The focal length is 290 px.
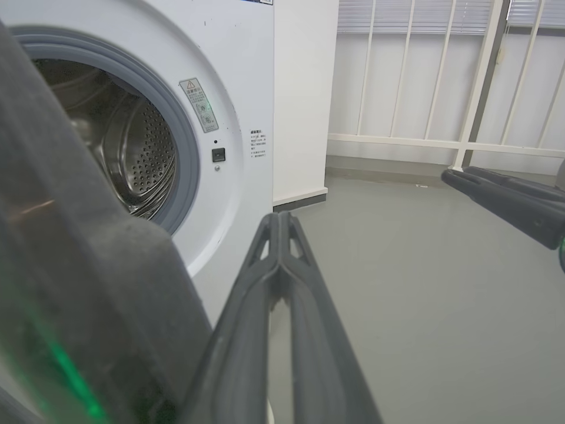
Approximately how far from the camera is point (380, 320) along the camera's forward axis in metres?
0.788

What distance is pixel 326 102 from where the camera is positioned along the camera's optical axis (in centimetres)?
124.7

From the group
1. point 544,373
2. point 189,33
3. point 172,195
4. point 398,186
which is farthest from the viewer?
point 398,186

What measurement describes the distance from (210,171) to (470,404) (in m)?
0.700

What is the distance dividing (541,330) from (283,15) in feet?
4.150

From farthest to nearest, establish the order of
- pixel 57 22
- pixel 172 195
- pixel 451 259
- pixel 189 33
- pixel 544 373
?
pixel 451 259, pixel 544 373, pixel 172 195, pixel 189 33, pixel 57 22

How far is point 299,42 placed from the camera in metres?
1.079

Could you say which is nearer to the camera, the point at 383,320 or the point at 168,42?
the point at 168,42

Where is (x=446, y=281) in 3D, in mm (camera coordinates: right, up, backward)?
(531, -225, -932)

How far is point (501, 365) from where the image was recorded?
0.667 metres

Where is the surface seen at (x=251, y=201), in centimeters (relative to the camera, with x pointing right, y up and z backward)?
(-5.7, 2.0, -52.9)

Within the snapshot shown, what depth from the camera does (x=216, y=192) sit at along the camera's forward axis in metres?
0.506

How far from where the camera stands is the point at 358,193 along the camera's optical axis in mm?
1542

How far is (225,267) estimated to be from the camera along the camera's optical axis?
55.8cm

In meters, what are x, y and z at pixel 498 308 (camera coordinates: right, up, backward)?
(0.629, -0.281, -0.826)

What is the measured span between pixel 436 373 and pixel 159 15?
85.2cm

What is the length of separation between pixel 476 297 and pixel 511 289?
14.3 centimetres

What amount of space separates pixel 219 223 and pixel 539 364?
0.823m

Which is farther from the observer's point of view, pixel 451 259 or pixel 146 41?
pixel 451 259

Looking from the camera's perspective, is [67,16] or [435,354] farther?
[435,354]

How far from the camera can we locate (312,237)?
1.156m

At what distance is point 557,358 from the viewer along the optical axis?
26.73 inches

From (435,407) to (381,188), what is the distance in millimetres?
1157
